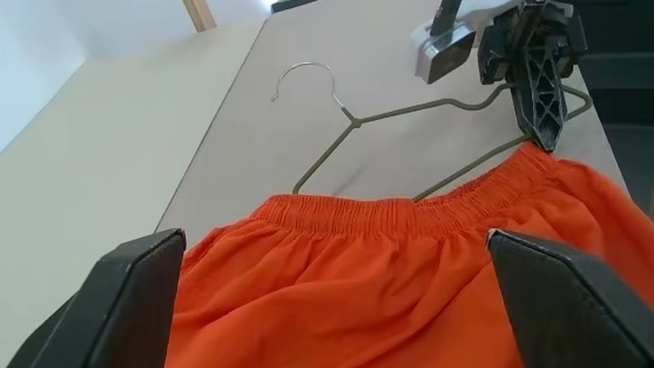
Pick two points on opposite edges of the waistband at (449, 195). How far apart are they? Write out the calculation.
Physical size ~ 17.5 cm
Edges: (293, 229), (548, 175)
Apparent size = sqrt((548 - 293)**2 + (229 - 175)**2) = 261 px
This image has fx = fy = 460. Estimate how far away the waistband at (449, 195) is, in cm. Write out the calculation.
Depth = focal length * physical size / apparent size = 460 * 17.5 / 261 = 30.8 cm
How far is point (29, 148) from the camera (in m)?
0.712
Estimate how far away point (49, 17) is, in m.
0.839
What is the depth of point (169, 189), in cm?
49.4
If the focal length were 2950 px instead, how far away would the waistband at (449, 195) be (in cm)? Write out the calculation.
Depth = focal length * physical size / apparent size = 2950 * 17.5 / 261 = 197.8 cm
